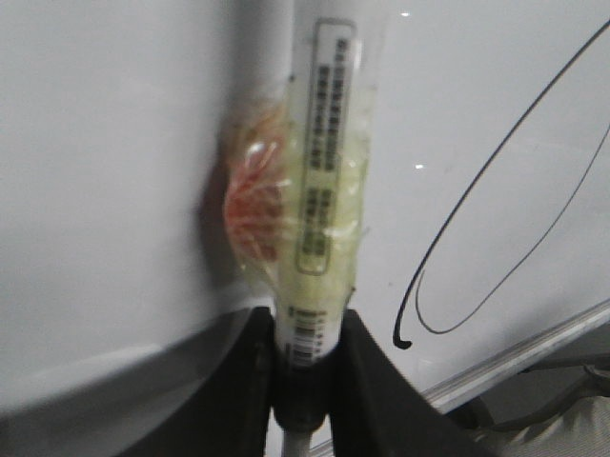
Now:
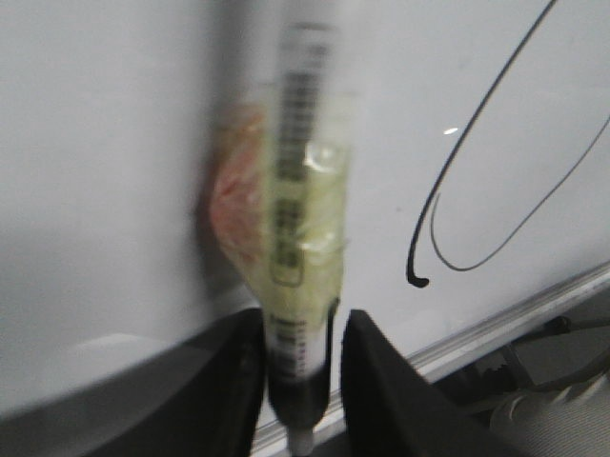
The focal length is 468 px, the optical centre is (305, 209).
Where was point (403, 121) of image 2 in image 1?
[399, 214]
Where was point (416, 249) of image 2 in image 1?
[402, 317]
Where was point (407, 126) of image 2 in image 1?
[402, 217]
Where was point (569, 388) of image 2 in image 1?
[528, 429]
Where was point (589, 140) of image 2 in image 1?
[552, 221]
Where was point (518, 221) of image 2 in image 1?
[489, 290]
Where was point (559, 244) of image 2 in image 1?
[523, 307]
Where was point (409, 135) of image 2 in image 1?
[403, 225]
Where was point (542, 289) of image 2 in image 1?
[508, 347]
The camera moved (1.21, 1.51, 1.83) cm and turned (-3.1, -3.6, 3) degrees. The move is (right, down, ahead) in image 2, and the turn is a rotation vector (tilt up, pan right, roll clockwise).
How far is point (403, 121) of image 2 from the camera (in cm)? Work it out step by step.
Same point in image 1: (399, 214)
Lens distortion: small
Without the rotation = (399, 214) rotated by (3.1, 3.6, -3) degrees = (430, 183)
Shift in y = 183 - 121 = 62 px
Pixels from centre = 183 - 209 = -26 px
Depth = (focal length * move down - pixels from centre * move ahead) / shift = (468 * 1.51 - (-26) * 1.83) / 62 = (706.68 - (-47.58)) / 62 = 754.26 / 62 = 12.2 cm
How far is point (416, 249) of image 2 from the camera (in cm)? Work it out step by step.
Same point in image 1: (402, 317)
Lens distortion: small
Without the rotation = (402, 317) rotated by (3.1, 3.6, -3) degrees = (437, 286)
Shift in y = 286 - 249 = 37 px
Pixels from centre = 286 - 209 = 77 px
Depth = (focal length * move down - pixels from centre * move ahead) / shift = (468 * 1.51 - 77 * 1.83) / 37 = (706.68 - 140.91) / 37 = 565.77 / 37 = 15.3 cm
